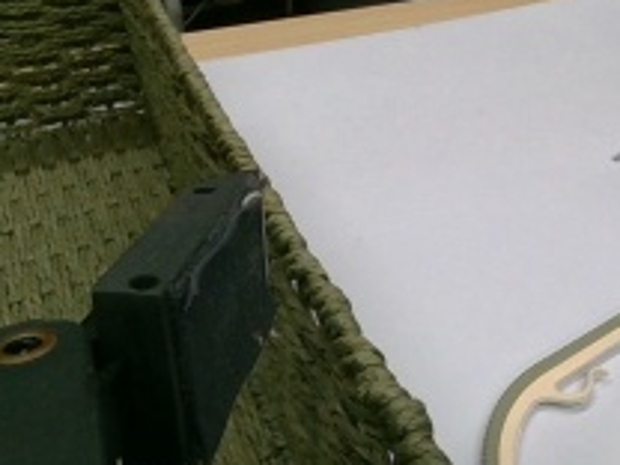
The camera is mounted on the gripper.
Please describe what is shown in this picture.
A dark gripper is positioned at the edge of a green woven basket on a white surface, with a pale, curved, hanger-like item lying to the right.
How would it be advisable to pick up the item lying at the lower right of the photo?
Grip its slim frame gently.
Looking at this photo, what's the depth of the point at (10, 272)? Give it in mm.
324
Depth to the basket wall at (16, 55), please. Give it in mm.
384
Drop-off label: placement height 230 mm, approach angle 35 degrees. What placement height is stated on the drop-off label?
230 mm
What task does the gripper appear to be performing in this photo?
The gripper appears to be positioned at the rim of a woven basket, possibly to grasp or move it.
